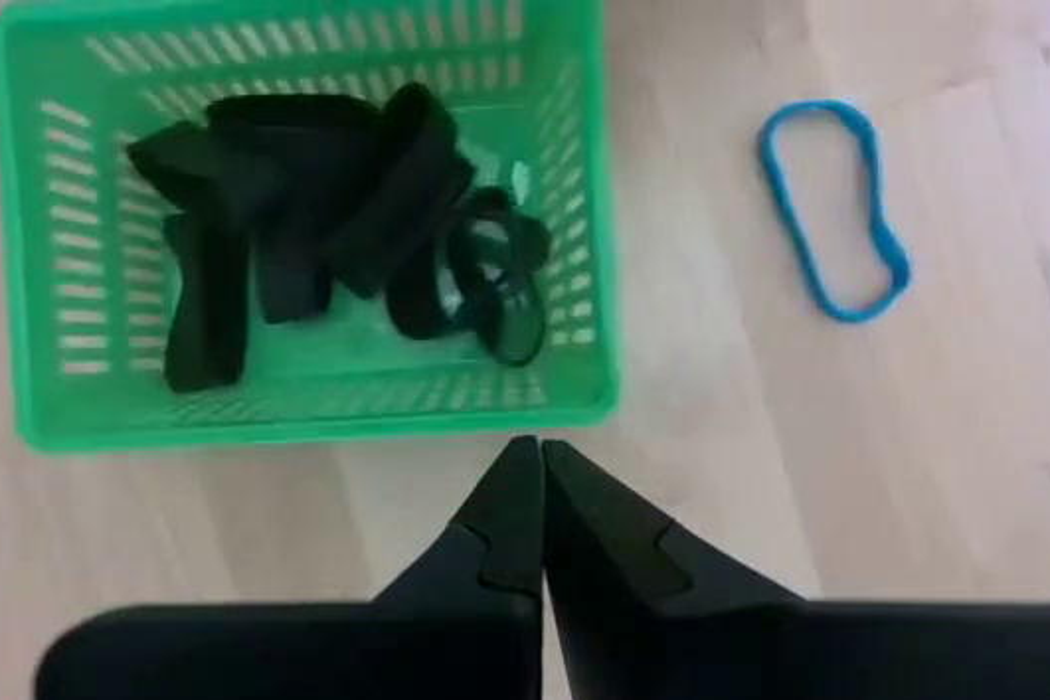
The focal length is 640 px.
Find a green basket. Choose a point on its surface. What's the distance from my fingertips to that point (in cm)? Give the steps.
Where the fingertips would meet: pixel (542, 470), depth ~ 10.9 cm
Green basket: pixel (113, 68), depth ~ 17.2 cm
Forward = object depth - fingertip depth = 17.2 - 10.9 = 6.3 cm
Right of the fingertips ~ -11.0 cm
Down from the fingertips ~ -9.8 cm
Straight-line distance = sqrt(forward**2 + right**2 + down**2) = sqrt(6.3**2 + (-11.0)**2 + (-9.8)**2) = 16.0 cm
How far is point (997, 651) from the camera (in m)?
0.036
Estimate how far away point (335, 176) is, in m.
0.182
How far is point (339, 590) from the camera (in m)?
0.214
